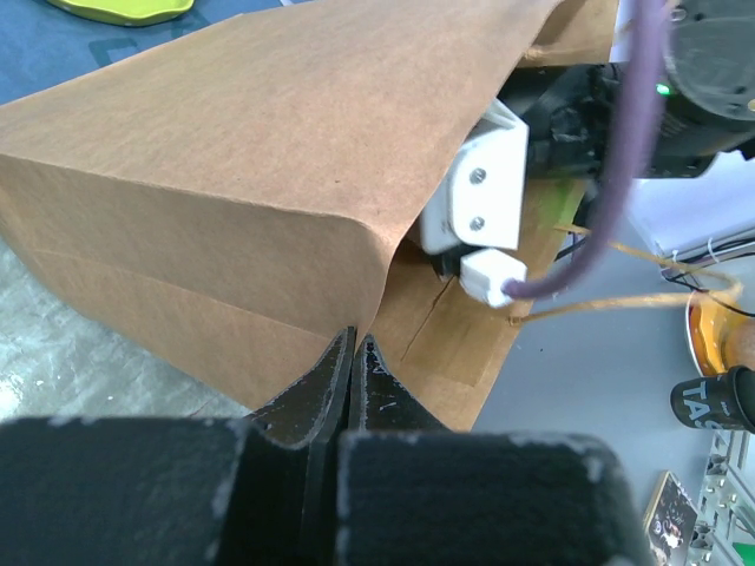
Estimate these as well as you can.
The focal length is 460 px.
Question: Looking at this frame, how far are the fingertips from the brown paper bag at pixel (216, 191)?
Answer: 64 mm

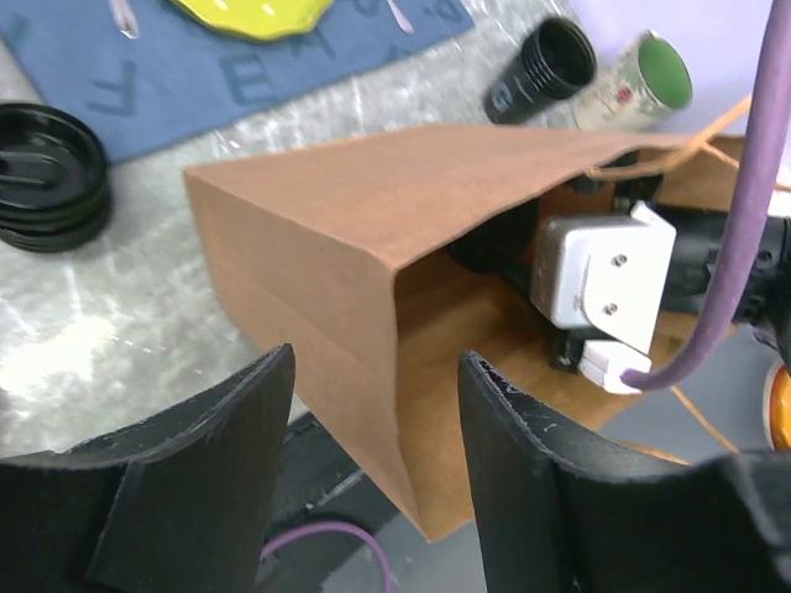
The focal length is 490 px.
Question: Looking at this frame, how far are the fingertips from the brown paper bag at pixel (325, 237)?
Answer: 43 mm

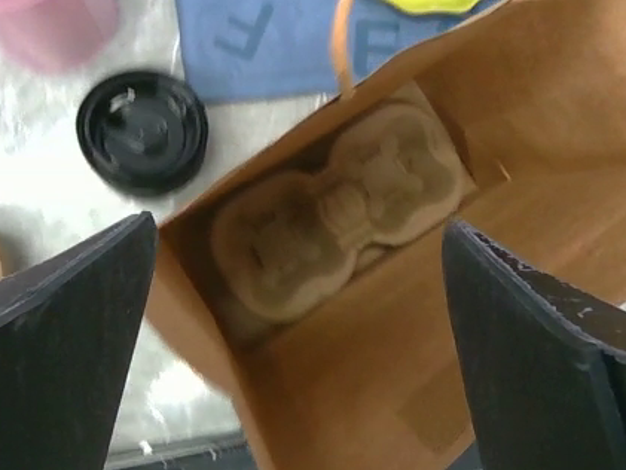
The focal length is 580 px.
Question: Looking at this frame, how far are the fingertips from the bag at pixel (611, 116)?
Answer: 244 mm

